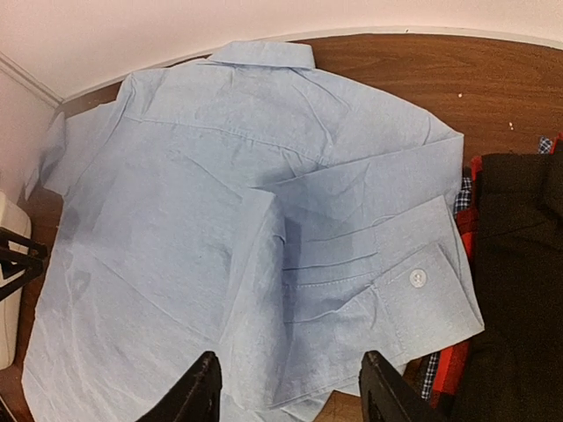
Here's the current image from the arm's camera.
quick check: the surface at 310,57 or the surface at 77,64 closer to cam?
The surface at 310,57.
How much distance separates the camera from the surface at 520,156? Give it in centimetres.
13.8 cm.
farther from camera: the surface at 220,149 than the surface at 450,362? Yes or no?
Yes.
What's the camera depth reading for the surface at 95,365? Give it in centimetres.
27.0 cm.
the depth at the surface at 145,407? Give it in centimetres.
23.6 cm.
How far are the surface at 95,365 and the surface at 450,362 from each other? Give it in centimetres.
36.1 cm.
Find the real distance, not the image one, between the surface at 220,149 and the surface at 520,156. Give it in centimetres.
26.5 cm.
